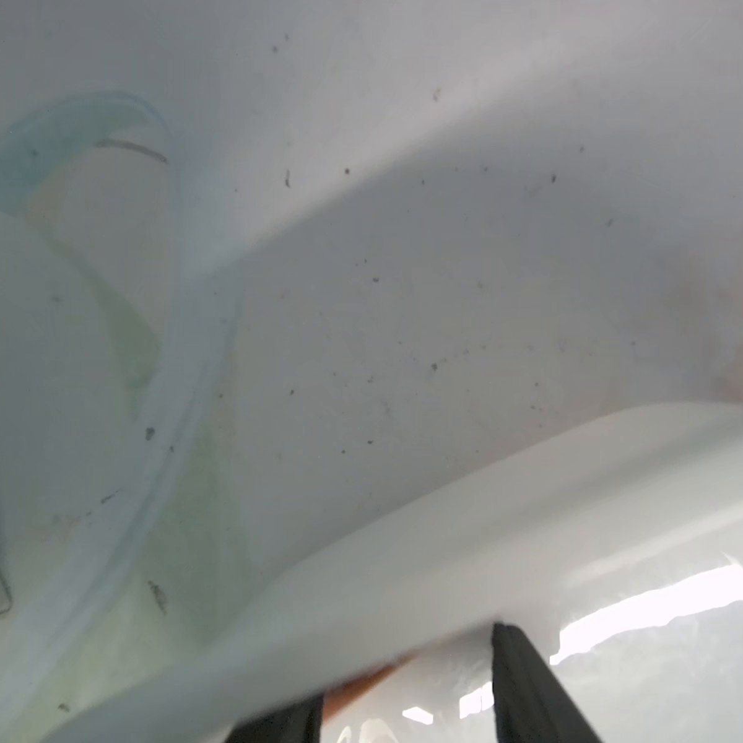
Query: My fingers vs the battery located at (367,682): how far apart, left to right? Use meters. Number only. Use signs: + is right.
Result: -0.010
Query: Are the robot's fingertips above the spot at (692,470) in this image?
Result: no
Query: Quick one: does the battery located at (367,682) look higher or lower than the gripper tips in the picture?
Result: lower
